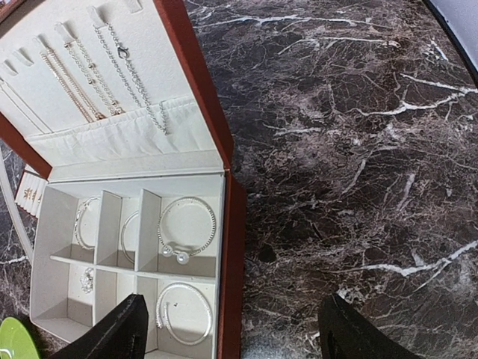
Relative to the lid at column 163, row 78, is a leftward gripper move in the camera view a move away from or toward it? Toward.
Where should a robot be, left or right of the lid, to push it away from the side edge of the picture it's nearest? Left.
